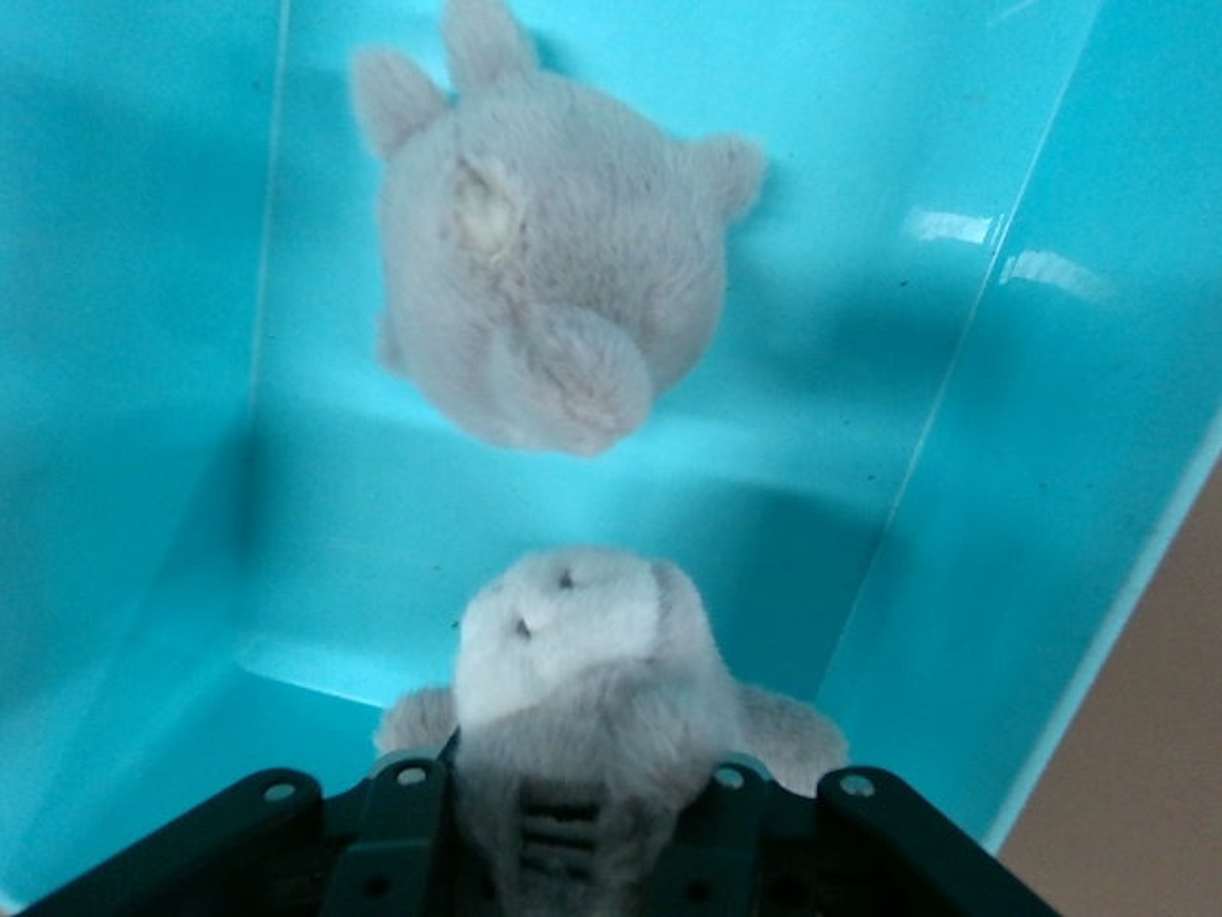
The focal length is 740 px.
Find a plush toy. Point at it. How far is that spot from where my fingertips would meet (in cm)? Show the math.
Where the fingertips would meet: pixel (570, 746), depth ~ 16.4 cm
Plush toy: pixel (554, 230), depth ~ 15.6 cm
Ahead = object depth - fingertip depth = 15.6 - 16.4 = -0.8 cm
Right of the fingertips ~ -0.3 cm
Down from the fingertips ~ -11.2 cm
Total distance = sqrt(ahead**2 + right**2 + down**2) = sqrt((-0.8)**2 + (-0.3)**2 + (-11.2)**2) = 11.2 cm
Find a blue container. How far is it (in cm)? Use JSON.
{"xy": [936, 449], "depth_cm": 23.5}
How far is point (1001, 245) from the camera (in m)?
0.22
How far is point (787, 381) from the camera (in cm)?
23.8
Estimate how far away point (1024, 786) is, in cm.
16.4
